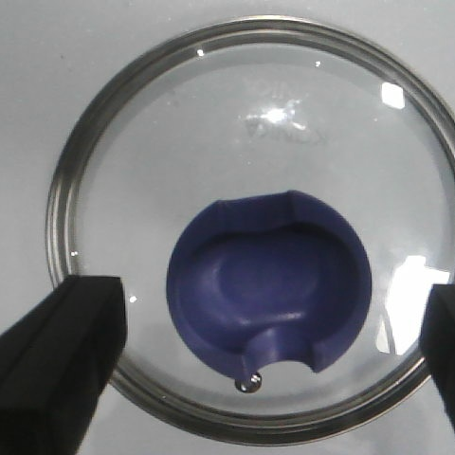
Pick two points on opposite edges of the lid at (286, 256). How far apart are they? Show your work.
Real size ≈ 17.2 cm
Edge pixels: (163, 44), (379, 414)
Apparent size = √((379 - 163)² + (414 - 44)²) = 428 px
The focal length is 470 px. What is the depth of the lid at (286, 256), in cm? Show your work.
Distance = focal length × real size / apparent size = 470 × 17.2 / 428 = 18.9 cm
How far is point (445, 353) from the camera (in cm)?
9.5
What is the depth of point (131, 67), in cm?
17.1
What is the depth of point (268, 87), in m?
0.181
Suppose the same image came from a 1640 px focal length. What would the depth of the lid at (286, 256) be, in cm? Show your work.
Distance = focal length × real size / apparent size = 1640 × 17.2 / 428 = 65.9 cm
